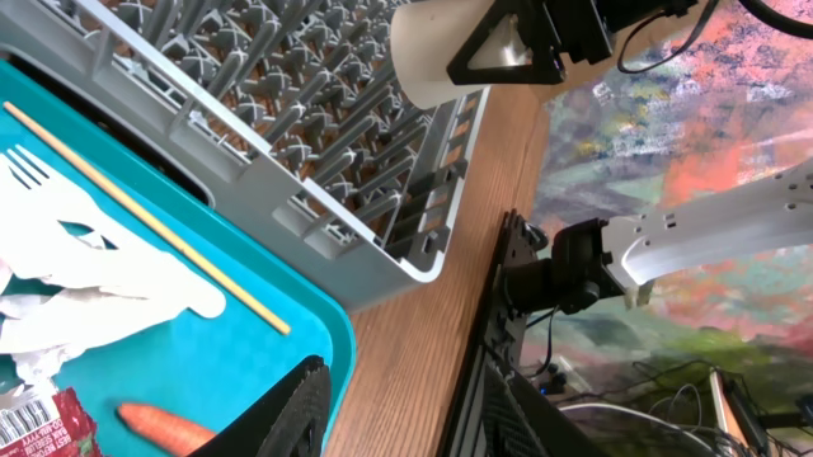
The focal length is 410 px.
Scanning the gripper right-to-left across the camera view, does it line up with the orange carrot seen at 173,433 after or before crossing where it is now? After
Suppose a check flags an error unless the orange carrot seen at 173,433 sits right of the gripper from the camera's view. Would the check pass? No
